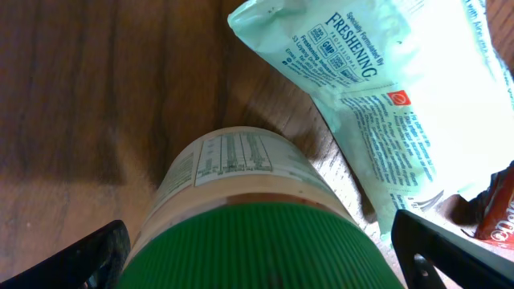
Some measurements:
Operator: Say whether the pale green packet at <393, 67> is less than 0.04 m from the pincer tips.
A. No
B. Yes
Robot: A.
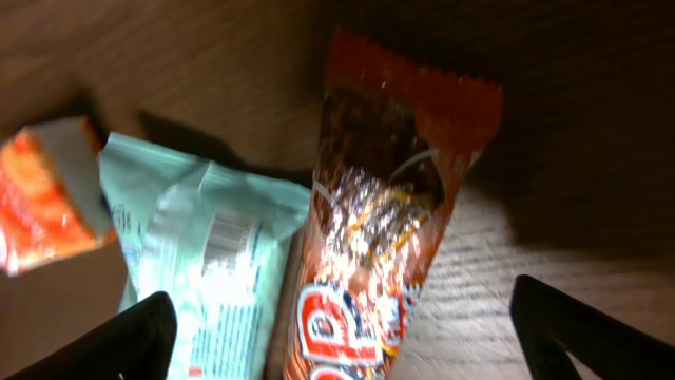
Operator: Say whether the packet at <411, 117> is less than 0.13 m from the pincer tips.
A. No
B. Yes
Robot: B.
